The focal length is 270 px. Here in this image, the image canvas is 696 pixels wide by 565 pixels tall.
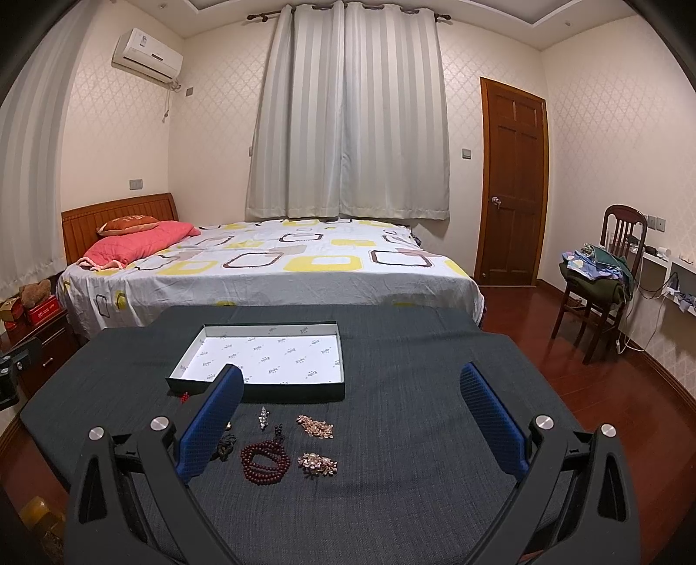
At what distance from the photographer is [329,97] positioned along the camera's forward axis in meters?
1.712

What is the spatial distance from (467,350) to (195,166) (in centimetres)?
255.6

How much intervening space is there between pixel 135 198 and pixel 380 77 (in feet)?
7.302

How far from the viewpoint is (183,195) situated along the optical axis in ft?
6.690

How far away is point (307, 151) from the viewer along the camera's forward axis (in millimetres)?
1882

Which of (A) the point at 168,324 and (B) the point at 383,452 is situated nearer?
(B) the point at 383,452

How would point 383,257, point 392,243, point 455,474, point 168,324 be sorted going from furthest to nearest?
1. point 392,243
2. point 383,257
3. point 168,324
4. point 455,474

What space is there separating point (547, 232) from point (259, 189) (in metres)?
2.826

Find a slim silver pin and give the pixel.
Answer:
(262, 417)

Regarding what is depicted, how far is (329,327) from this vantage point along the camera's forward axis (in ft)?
1.963

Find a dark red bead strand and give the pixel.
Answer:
(264, 462)

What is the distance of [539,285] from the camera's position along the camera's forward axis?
7.829 feet

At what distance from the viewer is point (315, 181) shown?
6.516ft

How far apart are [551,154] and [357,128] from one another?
2000 millimetres

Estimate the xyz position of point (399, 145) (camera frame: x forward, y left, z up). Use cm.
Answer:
(187.3, -38.4, 116.6)

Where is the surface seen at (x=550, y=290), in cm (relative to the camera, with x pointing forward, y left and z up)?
(222.3, -206.8, 1.3)

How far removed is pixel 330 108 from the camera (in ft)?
5.738

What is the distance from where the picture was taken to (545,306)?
1966 mm

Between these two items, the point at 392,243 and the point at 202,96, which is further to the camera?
the point at 202,96
